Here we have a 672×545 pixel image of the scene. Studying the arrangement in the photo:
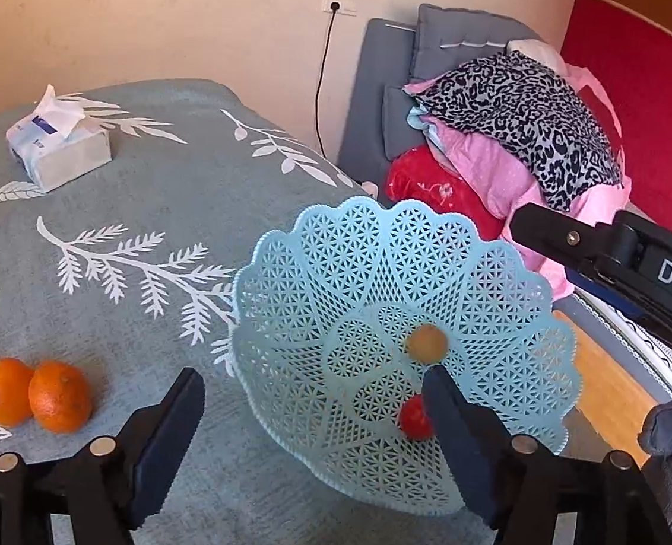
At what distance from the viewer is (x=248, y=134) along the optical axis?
1.434 feet

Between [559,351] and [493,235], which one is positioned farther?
[493,235]

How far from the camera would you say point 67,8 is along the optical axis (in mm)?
608

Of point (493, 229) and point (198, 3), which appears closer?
point (198, 3)

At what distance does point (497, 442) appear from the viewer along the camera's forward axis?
0.076m

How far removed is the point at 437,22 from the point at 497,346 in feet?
4.914

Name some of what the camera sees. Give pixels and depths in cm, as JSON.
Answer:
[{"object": "pale blue lattice basket", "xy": [317, 264], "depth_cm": 25.8}, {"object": "tan round fruit", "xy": [427, 343], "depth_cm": 23.8}, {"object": "grey-green leaf-print tablecloth", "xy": [175, 169], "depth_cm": 34.9}, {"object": "tissue pack", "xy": [59, 146], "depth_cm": 26.8}, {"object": "small red fruit", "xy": [414, 417], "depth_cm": 19.2}]

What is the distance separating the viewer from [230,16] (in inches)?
38.20

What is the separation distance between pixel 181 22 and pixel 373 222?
1.093 meters

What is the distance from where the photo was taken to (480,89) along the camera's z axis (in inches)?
51.26

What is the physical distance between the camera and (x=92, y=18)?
685mm

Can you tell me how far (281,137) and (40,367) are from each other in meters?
0.388

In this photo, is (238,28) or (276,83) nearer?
(238,28)

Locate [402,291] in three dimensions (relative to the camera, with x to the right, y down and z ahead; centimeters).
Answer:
(5.2, 1.5, 27.9)

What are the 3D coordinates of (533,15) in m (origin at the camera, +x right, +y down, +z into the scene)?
(1.541, -1.943, 1.957)

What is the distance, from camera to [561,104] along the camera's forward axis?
113.5cm

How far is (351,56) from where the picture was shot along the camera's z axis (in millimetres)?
1386

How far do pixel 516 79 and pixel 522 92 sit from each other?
11.6cm
